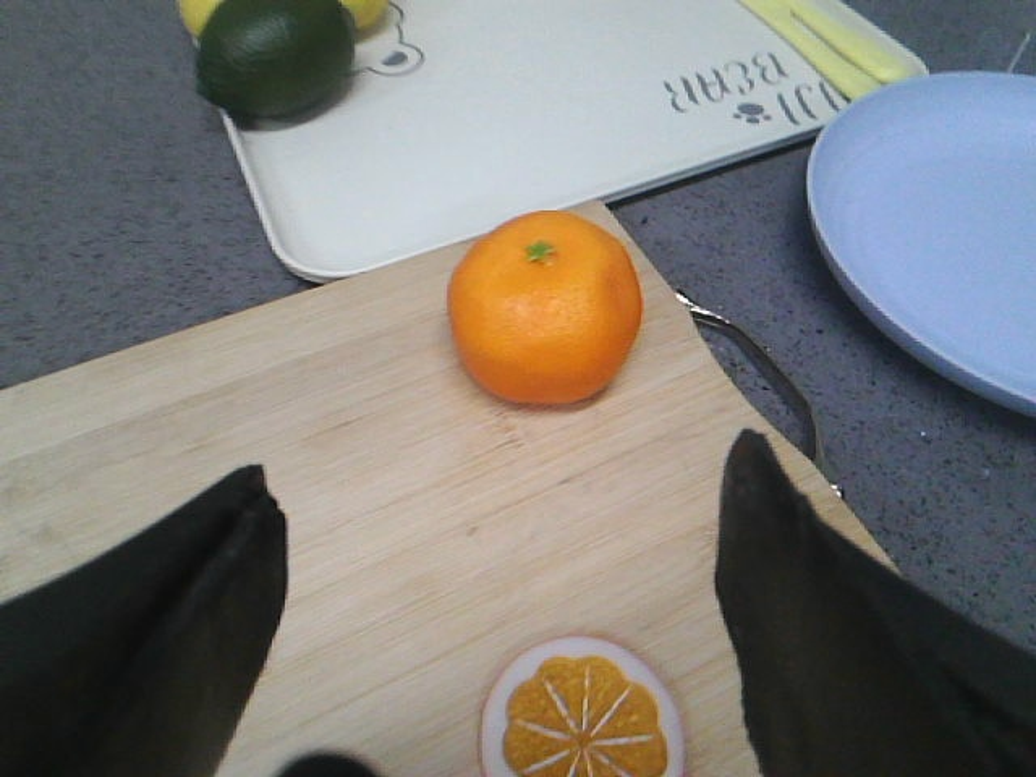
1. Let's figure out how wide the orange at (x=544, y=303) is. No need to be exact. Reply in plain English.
In reality, the orange at (x=544, y=303) is 0.07 meters wide.
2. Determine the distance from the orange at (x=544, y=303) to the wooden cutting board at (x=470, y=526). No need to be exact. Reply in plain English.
Taking depth into account, the orange at (x=544, y=303) and the wooden cutting board at (x=470, y=526) are 0.08 meters apart.
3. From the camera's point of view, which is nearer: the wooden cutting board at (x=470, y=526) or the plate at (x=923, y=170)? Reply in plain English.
Between the wooden cutting board at (x=470, y=526) and the plate at (x=923, y=170), the lens is nearest to the wooden cutting board.
